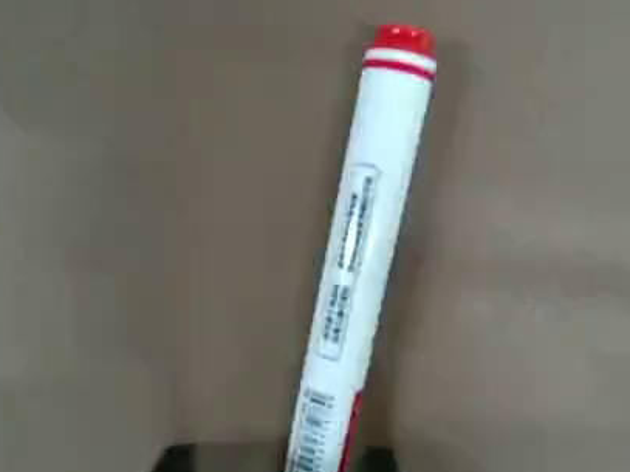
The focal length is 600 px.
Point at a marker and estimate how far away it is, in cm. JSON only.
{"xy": [400, 64], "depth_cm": 11.6}
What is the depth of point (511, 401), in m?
0.144
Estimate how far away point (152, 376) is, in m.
0.141
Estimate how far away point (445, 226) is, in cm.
13.6
